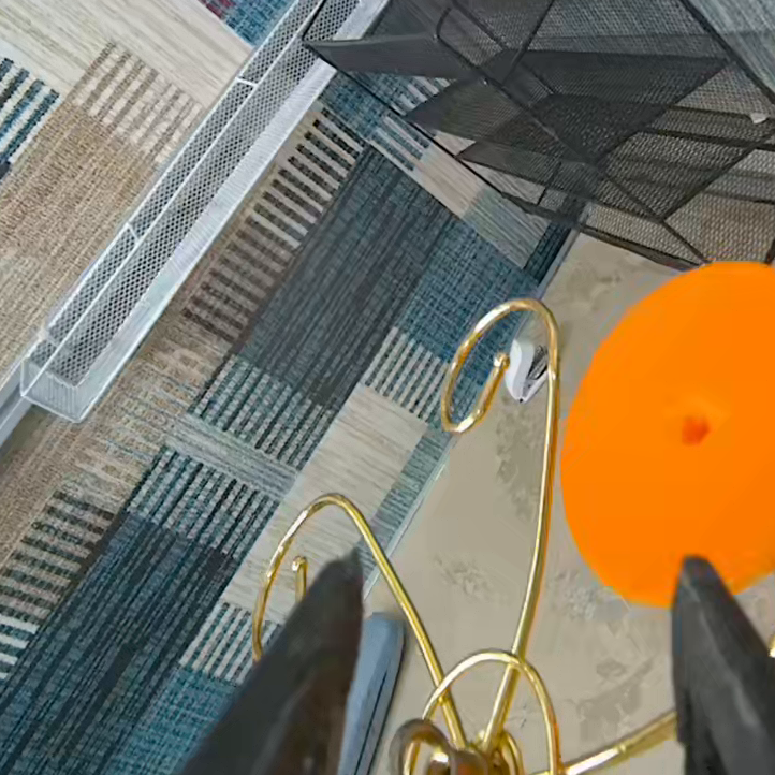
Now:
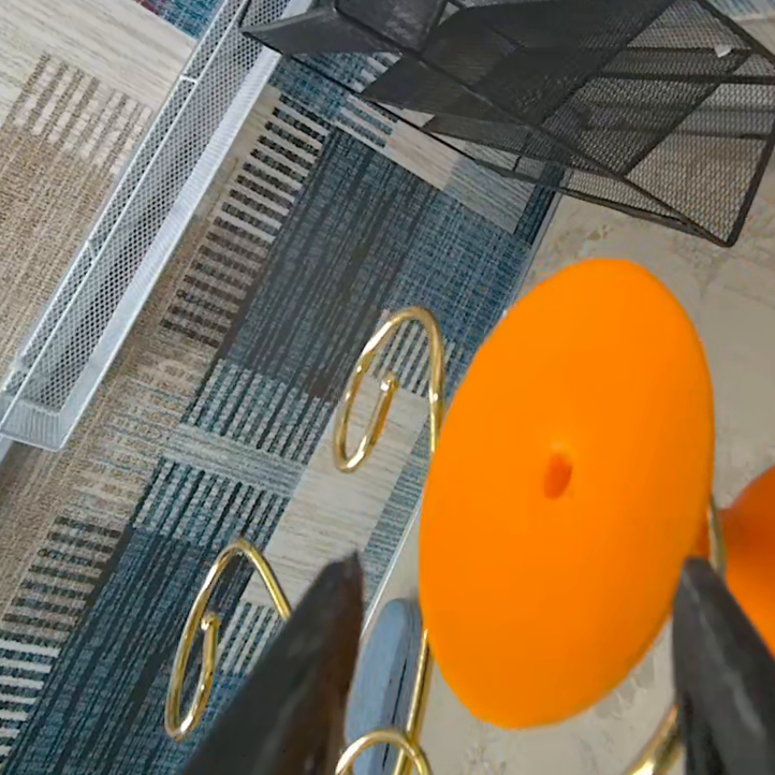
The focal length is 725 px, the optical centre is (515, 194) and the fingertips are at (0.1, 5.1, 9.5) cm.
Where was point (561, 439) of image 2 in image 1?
[698, 401]
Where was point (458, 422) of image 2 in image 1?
[585, 387]
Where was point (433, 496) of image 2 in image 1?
[568, 441]
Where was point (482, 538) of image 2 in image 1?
[621, 468]
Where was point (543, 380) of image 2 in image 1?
[671, 355]
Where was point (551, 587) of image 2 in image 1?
[690, 505]
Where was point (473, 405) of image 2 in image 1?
[600, 374]
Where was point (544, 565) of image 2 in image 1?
[682, 490]
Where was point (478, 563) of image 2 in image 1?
[614, 491]
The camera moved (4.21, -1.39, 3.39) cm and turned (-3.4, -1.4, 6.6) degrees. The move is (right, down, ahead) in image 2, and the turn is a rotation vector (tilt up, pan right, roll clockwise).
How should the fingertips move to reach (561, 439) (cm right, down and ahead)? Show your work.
Same point in image 1: (698, 401)
Lens distortion: small
With the camera's turn undone = (698, 401) rotated by (3.4, 1.4, -6.6) degrees = (734, 333)
Parallax in x = 734 - 561 = 173 px
Pixels from centre = 734 - 515 = 219 px
Depth = (focal length × move right - pixels from centre × move ahead) / parallax = (725 × 4.21 - 219 × 3.39) / 173 = (3052.25 - 742.41) / 173 = 2309.84 / 173 = 13.4 cm
Right of the camera ≈ 0.9 cm
Down from the camera ≈ 4.2 cm
From the fingertips = (right, down, depth) - fingertips = (0.9, 4.2, 13.4) - (0.1, 5.1, 9.5) = (0.8, -0.9, 3.9) cm
If I closed now, would that point be between the fingertips? no
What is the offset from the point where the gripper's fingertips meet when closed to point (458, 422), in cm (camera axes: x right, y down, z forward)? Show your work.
Same point in image 1: (585, 387)
Lens distortion: small
With the camera's turn undone = (585, 387) rotated by (3.4, 1.4, -6.6) degrees = (621, 332)
Parallax in x = 621 - 458 = 163 px
Pixels from centre = 621 - 515 = 106 px
Depth = (focal length × move right - pixels from centre × move ahead) / parallax = (725 × 4.21 - 106 × 3.39) / 163 = (3052.25 - 359.34) / 163 = 2692.91 / 163 = 16.5 cm
Right of the camera ≈ -1.3 cm
Down from the camera ≈ 4.8 cm
From the fingertips = (right, down, depth) - fingertips = (-1.3, 4.8, 16.5) - (0.1, 5.1, 9.5) = (-1.4, -0.3, 7.0) cm
If I closed now, would that point be between the fingertips? no
